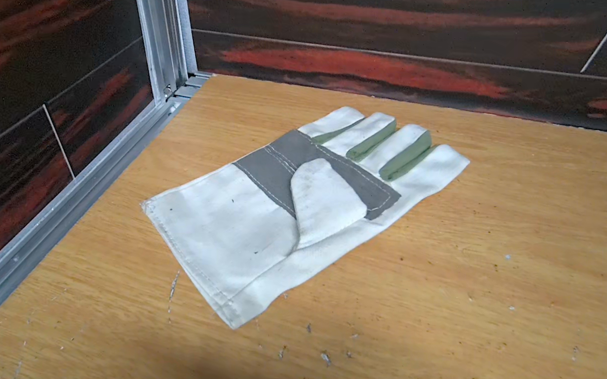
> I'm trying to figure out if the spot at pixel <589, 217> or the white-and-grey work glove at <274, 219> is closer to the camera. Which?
white-and-grey work glove at <274, 219>
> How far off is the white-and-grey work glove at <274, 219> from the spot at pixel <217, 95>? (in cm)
20.3
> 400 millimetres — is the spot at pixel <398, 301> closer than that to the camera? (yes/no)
Yes
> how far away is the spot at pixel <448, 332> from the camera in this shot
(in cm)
21.1
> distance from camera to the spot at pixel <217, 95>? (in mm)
392
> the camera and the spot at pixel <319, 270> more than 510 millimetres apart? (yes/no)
No
